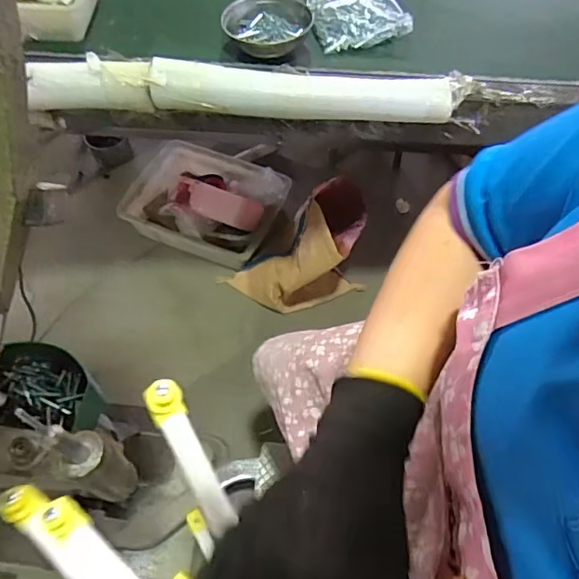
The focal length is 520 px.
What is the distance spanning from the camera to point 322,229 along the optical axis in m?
1.37

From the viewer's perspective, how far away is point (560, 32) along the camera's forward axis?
104.8 cm

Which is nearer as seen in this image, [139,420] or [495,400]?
[495,400]

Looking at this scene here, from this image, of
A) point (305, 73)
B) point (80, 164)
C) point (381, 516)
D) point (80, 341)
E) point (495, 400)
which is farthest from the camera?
point (80, 164)

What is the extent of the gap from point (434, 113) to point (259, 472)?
0.85 meters

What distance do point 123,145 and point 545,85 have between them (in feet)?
4.77

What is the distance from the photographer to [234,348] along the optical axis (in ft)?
5.22

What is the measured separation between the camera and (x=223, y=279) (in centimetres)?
168.5

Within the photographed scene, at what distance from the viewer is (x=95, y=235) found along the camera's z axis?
1.69 m

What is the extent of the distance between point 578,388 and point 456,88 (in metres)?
0.76

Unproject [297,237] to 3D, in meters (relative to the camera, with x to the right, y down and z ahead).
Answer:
(0.026, -0.159, 1.551)

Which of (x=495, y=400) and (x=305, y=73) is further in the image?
(x=305, y=73)

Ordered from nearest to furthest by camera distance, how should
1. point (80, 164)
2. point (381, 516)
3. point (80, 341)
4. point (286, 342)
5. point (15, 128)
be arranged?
point (15, 128), point (381, 516), point (286, 342), point (80, 341), point (80, 164)

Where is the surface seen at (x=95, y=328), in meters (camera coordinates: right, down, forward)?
(-0.567, 0.111, 1.586)

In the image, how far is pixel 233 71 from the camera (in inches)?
33.33

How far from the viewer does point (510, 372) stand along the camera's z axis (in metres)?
0.22

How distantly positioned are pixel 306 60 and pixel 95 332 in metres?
1.05

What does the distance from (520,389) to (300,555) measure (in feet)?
0.42

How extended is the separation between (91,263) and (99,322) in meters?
0.20

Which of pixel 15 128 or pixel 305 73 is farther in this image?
pixel 305 73

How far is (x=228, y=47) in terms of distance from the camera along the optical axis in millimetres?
869

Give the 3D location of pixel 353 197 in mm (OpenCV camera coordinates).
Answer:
(196, -281, 1547)

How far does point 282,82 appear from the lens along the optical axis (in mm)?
839
